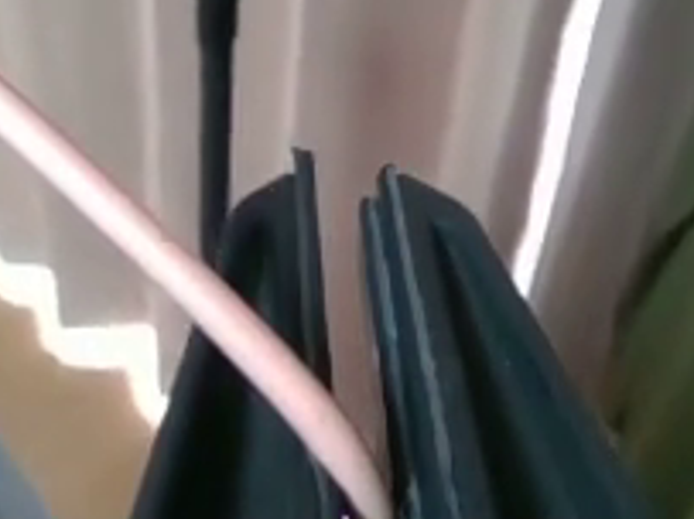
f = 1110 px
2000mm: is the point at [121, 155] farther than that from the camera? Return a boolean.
False
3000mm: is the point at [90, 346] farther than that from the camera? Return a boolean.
False
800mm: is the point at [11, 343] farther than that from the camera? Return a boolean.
True
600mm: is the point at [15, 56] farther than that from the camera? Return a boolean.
True
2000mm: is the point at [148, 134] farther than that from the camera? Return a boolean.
False
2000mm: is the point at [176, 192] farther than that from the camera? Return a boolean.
False
